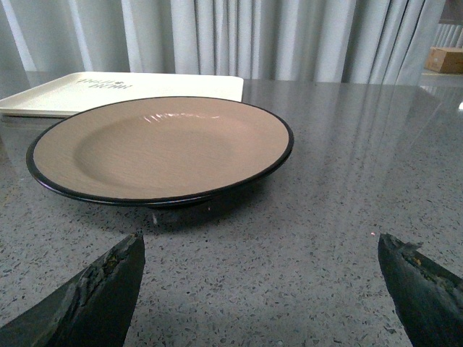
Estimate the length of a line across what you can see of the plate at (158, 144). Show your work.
Real size ≈ 20.0 cm
Opposite edges: (27, 152), (291, 152)
Size in the image = 291 − 27 = 264 px
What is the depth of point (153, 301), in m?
0.163
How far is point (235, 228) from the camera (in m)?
0.219
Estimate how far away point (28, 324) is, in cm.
6.0
